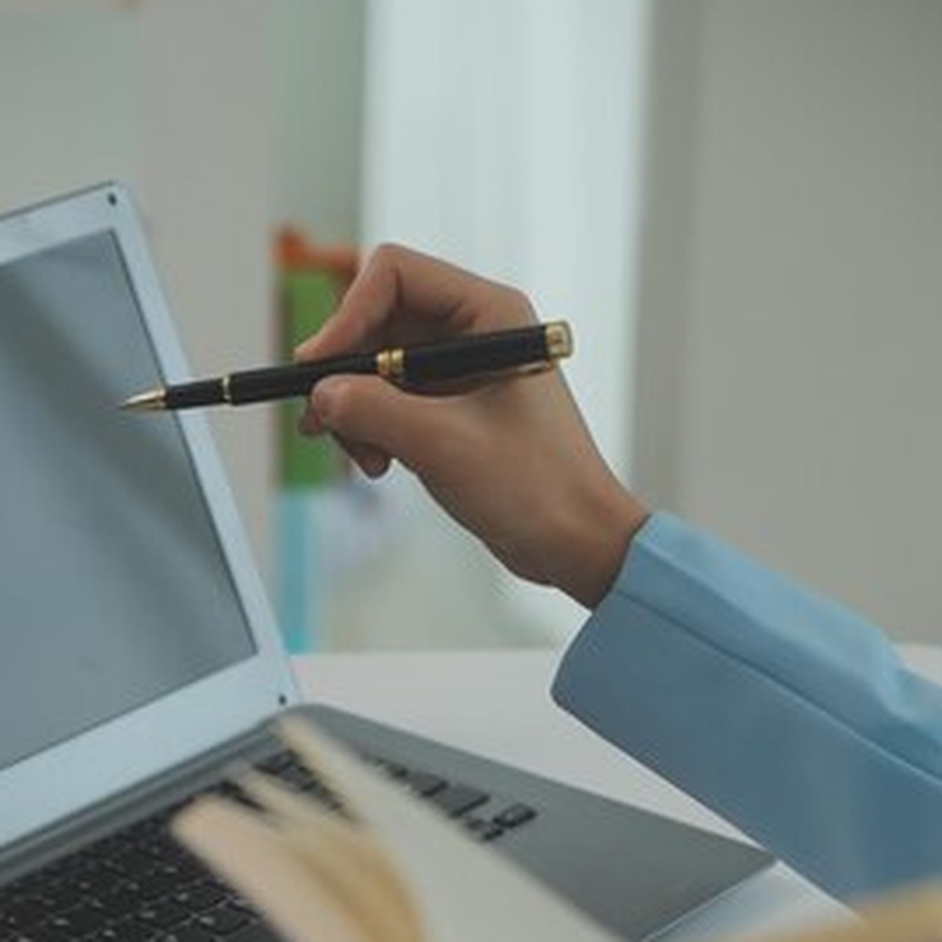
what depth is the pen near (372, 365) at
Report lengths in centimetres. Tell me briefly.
The depth of the pen near (372, 365) is 142 centimeters.
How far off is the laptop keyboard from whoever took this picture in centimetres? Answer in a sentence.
By my estimate, the laptop keyboard is 138 centimeters from the camera.
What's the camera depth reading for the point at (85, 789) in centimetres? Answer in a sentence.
Looking through the camera, the point at (85, 789) is about 147 centimeters away.
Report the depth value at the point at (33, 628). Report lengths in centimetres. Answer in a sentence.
From the viewpoint of this photo, the point at (33, 628) is 146 centimeters away.
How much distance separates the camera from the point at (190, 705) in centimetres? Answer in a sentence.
Looking through the camera, the point at (190, 705) is about 151 centimeters away.
